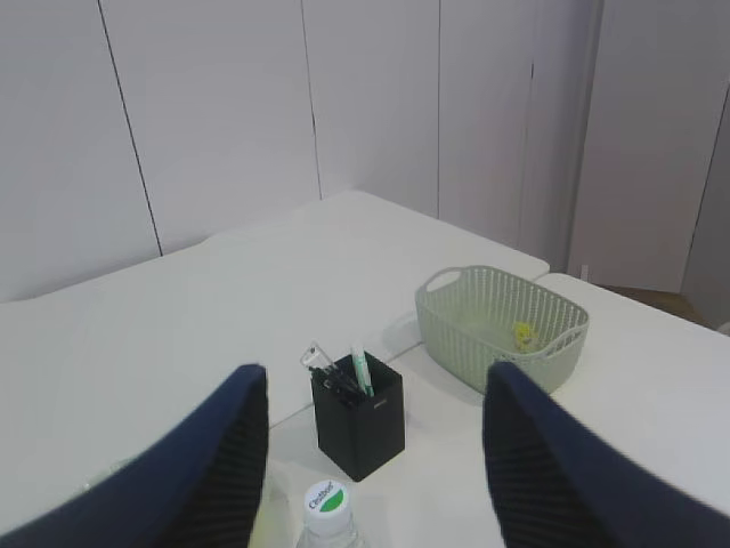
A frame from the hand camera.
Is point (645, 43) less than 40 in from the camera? No
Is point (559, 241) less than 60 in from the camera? No
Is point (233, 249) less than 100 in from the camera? Yes
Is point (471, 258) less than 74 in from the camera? Yes
